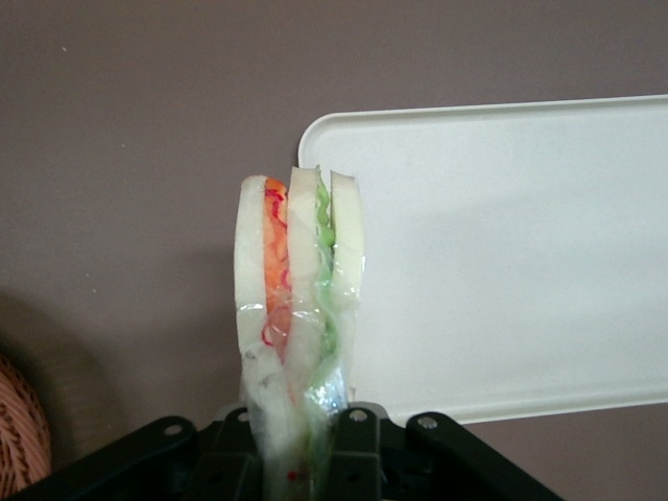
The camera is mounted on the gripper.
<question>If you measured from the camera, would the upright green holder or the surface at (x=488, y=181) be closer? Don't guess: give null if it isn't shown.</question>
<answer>null</answer>
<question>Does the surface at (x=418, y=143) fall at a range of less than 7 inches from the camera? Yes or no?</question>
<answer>no</answer>
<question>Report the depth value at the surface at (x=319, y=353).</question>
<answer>4.8 inches</answer>
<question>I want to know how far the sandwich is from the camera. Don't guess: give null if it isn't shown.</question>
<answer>5.0 inches</answer>
